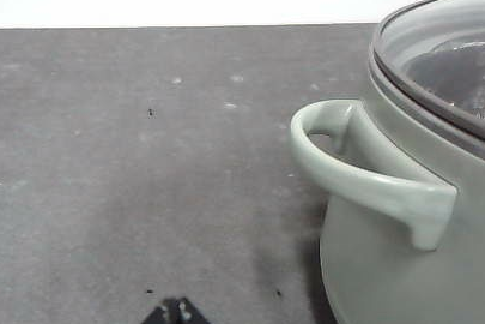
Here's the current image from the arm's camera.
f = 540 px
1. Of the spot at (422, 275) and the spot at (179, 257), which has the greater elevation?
The spot at (422, 275) is higher.
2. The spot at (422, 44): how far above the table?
It's 128 mm up.
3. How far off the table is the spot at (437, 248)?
Its height is 97 mm.
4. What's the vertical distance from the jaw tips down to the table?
I'd estimate 116 mm.
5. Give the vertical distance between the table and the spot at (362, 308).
It's 46 mm up.
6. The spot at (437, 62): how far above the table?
Its height is 119 mm.
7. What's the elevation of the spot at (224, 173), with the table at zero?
Its height is 0 mm.
